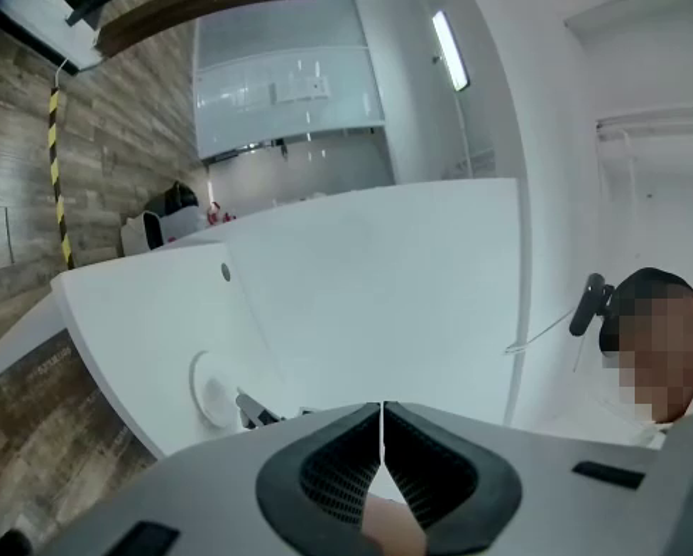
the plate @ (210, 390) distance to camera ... 15.1 inches
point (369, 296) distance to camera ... 35.1 inches
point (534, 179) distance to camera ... 35.0 inches
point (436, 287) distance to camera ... 37.1 inches
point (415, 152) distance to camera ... 105.5 inches
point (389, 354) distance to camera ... 37.6 inches
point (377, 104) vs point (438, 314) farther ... point (377, 104)
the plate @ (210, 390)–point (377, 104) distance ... 146.6 inches
